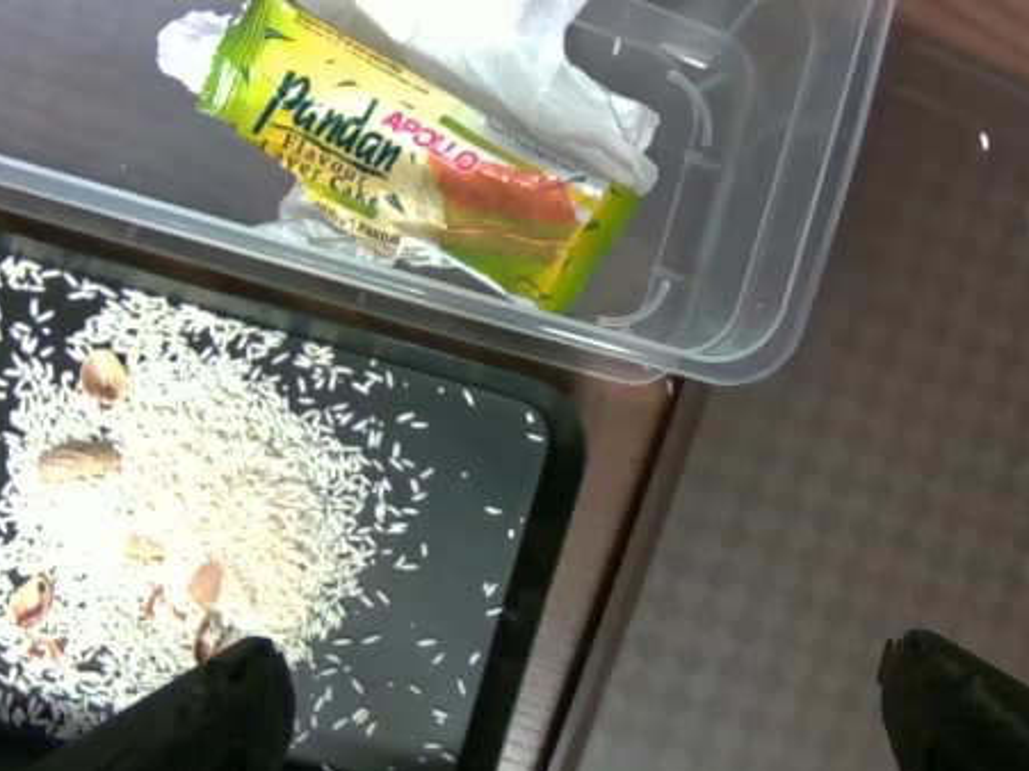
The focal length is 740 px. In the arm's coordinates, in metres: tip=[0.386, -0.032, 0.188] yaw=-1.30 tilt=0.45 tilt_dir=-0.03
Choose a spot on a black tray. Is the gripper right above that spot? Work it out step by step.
Black tray: pixel (507, 468)
Going straight down, the gripper lands at: (506, 485)
Error right in the picture ≈ 0.000 m
Error up in the picture ≈ 0.006 m
Picture right, in the arm's axes = (cos(yaw), sin(yaw)) = (cos(-1.30), sin(-1.30)) = (0.267, -0.964)
Picture up, in the arm's axes = (-sin(yaw), cos(yaw)) = (0.964, 0.267)
Move = error right * picture right + error up * picture up = 0.000 * (0.267, -0.964) + 0.006 * (0.964, 0.267) = (0.006, 0.002) m
Target = tip + move = (0.386, -0.032) + (0.006, 0.002) = (0.392, -0.030) m
Distance to move = sqrt(0.006^2 + 0.002^2) = 0.006 m
Lined up (within 0.02 m)? 0.006 < 0.02, so yes
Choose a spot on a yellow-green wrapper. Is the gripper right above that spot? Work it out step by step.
Yellow-green wrapper: pixel (416, 172)
Going straight down, the gripper lands at: (506, 485)
Error right in the picture ≈ -0.033 m
Error up in the picture ≈ 0.109 m
Picture right, in the arm's axes = (cos(yaw), sin(yaw)) = (cos(-1.30), sin(-1.30)) = (0.267, -0.964)
Picture up, in the arm's axes = (-sin(yaw), cos(yaw)) = (0.964, 0.267)
Move = error right * picture right + error up * picture up = -0.033 * (0.267, -0.964) + 0.109 * (0.964, 0.267) = (0.096, 0.061) m
Target = tip + move = (0.386, -0.032) + (0.096, 0.061) = (0.482, 0.029) m
Distance to move = sqrt(0.096^2 + 0.061^2) = 0.114 m
Lined up (within 0.02 m)? 0.114 >= 0.02, so no
